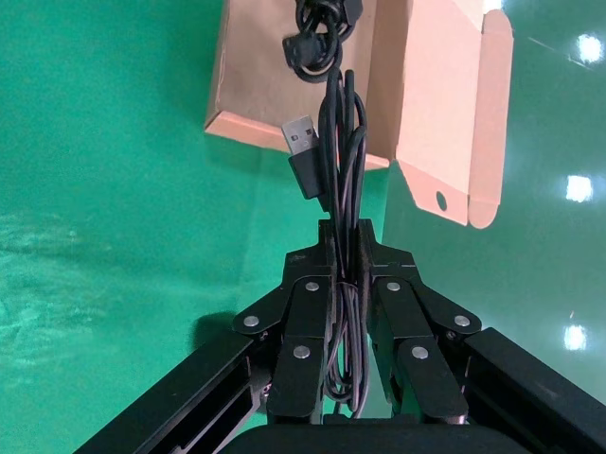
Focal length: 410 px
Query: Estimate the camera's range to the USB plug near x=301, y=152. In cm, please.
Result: 14.9 cm.
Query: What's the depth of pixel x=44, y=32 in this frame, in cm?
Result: 33.2 cm.
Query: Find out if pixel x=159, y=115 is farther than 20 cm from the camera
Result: Yes.
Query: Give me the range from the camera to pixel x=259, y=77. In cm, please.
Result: 40.5 cm.
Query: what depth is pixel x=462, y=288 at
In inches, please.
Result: 20.4 in.
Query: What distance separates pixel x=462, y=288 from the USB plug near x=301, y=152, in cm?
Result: 43.6 cm.
